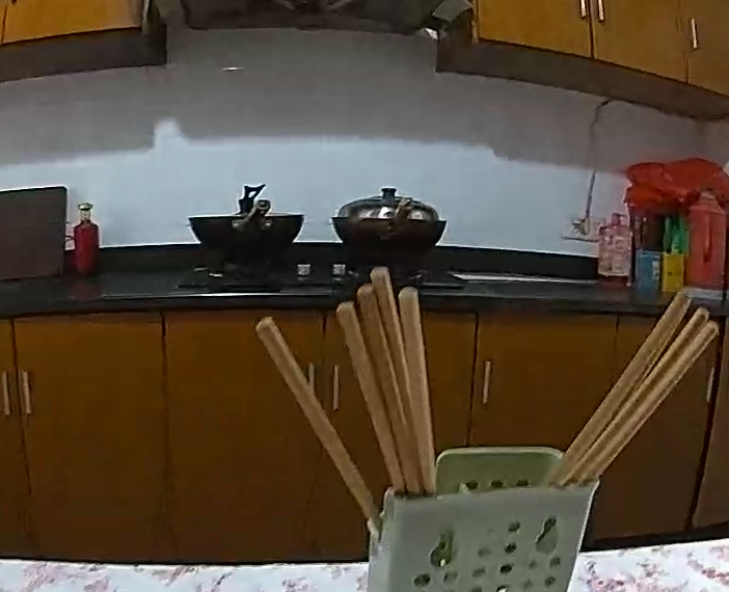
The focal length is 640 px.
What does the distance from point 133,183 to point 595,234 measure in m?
1.595

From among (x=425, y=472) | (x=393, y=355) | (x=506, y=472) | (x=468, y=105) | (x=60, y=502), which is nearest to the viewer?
(x=393, y=355)

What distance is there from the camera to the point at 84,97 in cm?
191.7

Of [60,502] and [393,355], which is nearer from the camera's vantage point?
[393,355]

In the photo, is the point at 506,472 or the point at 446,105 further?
the point at 446,105

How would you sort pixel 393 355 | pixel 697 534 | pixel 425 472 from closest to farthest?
pixel 393 355
pixel 425 472
pixel 697 534

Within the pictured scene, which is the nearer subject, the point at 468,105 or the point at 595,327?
the point at 595,327

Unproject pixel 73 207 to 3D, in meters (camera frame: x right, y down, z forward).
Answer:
(-0.932, -0.322, 1.934)

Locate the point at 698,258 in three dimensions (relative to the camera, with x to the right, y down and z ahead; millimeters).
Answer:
(1102, -171, 1924)

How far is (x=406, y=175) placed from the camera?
210.7 centimetres

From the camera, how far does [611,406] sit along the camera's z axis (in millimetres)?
352

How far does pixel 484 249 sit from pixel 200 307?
42.12 inches

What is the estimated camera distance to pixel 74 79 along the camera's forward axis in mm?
1906

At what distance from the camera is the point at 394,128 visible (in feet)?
6.854

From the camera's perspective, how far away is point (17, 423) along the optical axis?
4.625 ft

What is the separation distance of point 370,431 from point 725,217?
4.580 feet

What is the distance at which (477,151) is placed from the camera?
84.27 inches

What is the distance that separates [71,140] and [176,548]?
1.339 meters

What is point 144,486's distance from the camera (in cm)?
148.6

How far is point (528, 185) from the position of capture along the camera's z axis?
217.9 cm

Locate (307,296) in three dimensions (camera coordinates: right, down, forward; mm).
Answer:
(-133, 0, 1511)

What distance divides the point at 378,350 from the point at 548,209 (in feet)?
6.721

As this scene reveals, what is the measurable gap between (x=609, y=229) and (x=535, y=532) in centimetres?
200.0
